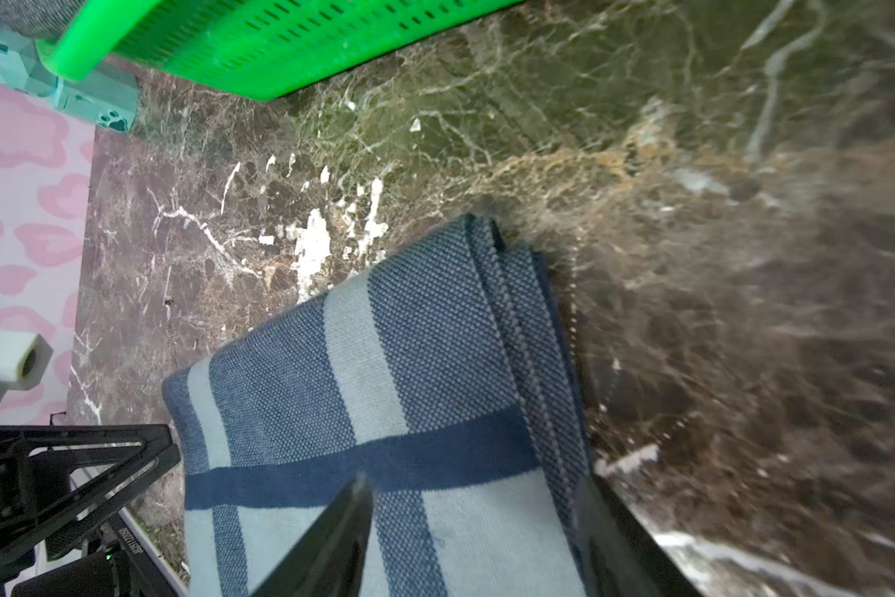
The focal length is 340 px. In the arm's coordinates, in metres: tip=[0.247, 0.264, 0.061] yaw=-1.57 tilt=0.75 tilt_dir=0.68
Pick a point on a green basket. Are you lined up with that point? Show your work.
Green basket: at (256, 49)
Spot straight below the gripper: (516, 463)
Error right in the picture ≈ -0.121 m
Error up in the picture ≈ 0.172 m
Picture right, in the arm's axes = (cos(yaw), sin(yaw)) = (cos(-1.57), sin(-1.57)) = (0.001, -1.000)
Picture up, in the arm's axes = (-sin(yaw), cos(yaw)) = (1.000, 0.001)
Move = error right × picture right + error up × picture up = -0.121 × (0.001, -1.000) + 0.172 × (1.000, 0.001) = (0.172, 0.121) m
Goal = tip + move = (0.247, 0.264) + (0.172, 0.121) = (0.419, 0.385) m
Length of the move = √(0.172² + 0.121²) = 0.210 m
Lined up (within 0.02 m)? 0.210 ≥ 0.02, so no
